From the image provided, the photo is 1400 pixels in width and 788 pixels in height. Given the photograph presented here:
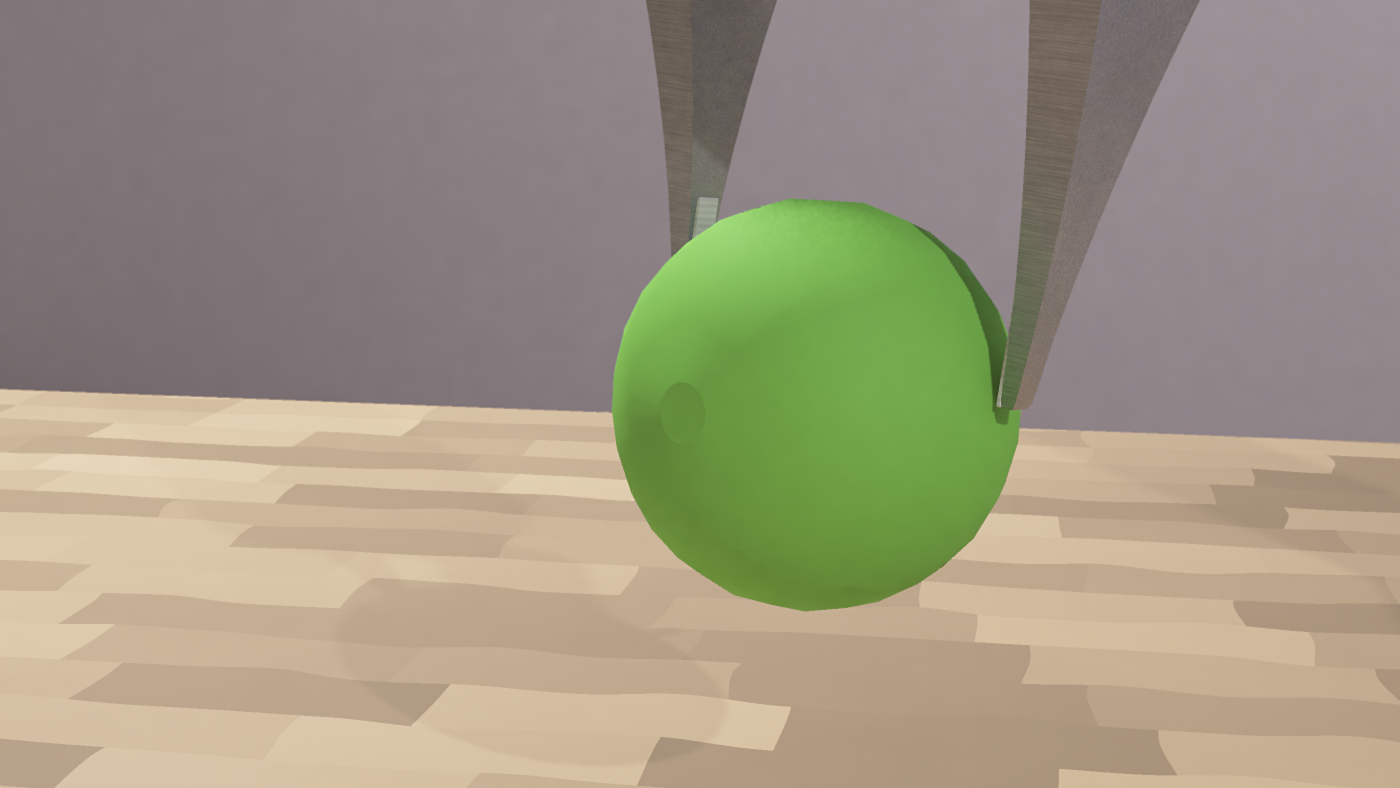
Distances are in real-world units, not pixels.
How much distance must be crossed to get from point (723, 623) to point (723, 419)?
199mm

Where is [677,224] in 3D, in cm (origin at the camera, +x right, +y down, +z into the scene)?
(-0.5, -3.4, 38.5)

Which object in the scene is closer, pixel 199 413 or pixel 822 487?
pixel 822 487

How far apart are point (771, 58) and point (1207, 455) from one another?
241.1cm

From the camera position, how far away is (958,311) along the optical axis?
33.6cm

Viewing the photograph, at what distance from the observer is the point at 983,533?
608 mm

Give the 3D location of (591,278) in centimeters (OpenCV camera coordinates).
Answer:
(-18.5, -19.7, 327.5)

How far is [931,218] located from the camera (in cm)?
298.8

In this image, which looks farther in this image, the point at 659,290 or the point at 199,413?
the point at 199,413

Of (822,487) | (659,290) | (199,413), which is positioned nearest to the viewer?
(822,487)

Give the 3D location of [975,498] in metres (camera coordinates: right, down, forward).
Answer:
(0.049, 0.018, 0.339)

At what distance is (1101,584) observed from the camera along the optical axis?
0.555 m

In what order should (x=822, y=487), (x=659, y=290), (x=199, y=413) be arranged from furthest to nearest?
1. (x=199, y=413)
2. (x=659, y=290)
3. (x=822, y=487)

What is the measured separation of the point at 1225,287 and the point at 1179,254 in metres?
0.082

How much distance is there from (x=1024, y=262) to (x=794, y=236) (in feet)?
0.132

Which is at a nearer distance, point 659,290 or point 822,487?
point 822,487

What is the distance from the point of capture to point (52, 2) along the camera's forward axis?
12.091ft

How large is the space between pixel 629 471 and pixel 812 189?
2743 millimetres

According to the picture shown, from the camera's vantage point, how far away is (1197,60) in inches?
108.99

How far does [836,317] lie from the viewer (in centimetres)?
32.6

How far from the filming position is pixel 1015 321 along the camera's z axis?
0.331 m

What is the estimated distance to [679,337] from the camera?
33.7 centimetres

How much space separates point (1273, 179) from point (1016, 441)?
8.331ft
